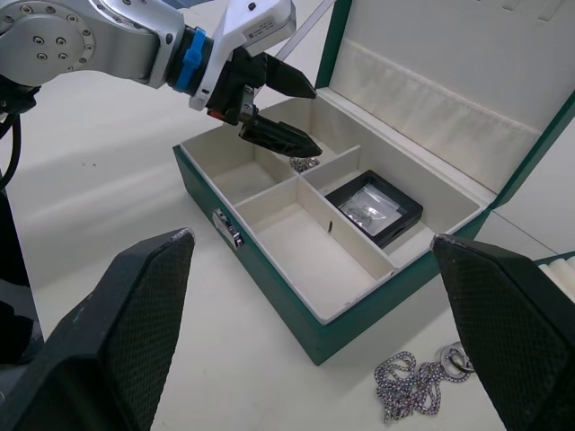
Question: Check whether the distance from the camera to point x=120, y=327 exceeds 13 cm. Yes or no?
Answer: No.

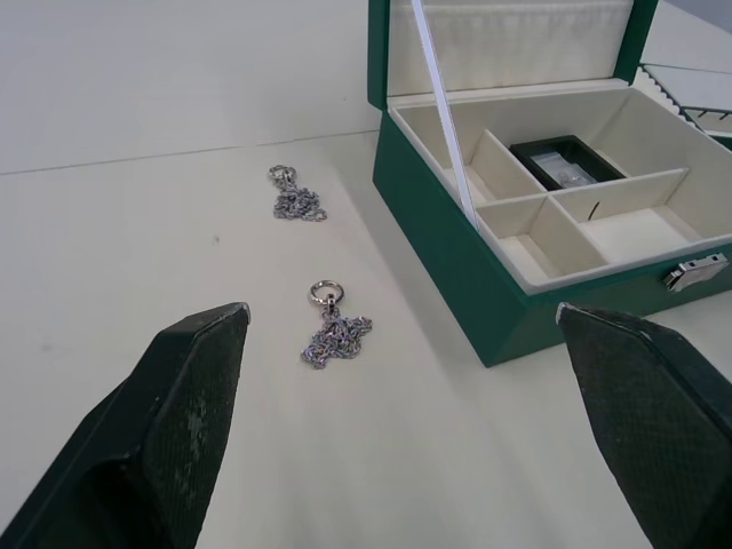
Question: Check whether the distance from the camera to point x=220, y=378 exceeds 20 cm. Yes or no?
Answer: No.

